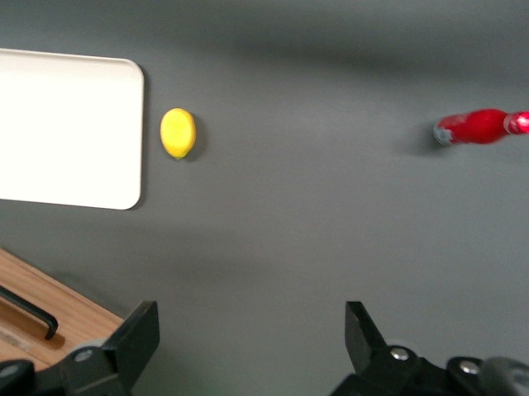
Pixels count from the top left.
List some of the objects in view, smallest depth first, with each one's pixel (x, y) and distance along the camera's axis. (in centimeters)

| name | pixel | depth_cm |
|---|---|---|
| red bottle | [485, 126] | 44.6 |
| yellow lemon | [178, 129] | 54.3 |
| white tray | [71, 125] | 58.2 |

